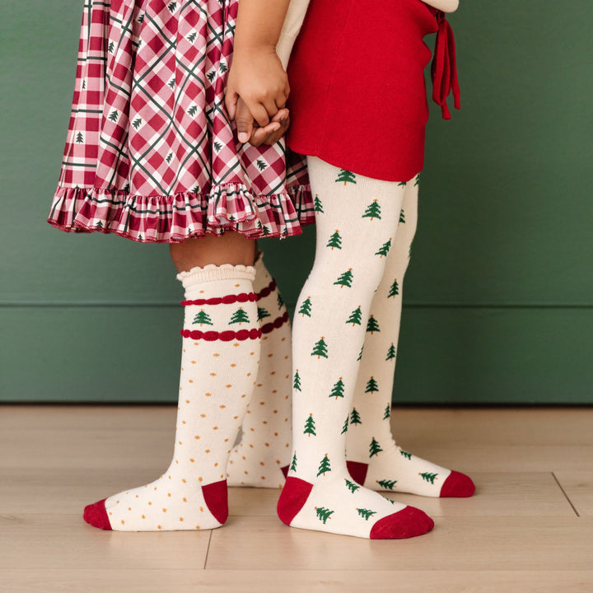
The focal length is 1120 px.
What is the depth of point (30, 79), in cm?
166.7
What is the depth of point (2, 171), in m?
1.689
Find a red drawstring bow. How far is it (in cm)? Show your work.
Position in the image: (445, 67)
Edges: (441, 11), (446, 119)
Size in pixels = √((446 - 441)² + (119 - 11)²) = 108 px
Physical size ≈ 12.5 cm
Distance = focal length · physical size / size in pixels = 1120 · 12.5 / 108 = 129.6 cm
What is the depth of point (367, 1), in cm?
118.3
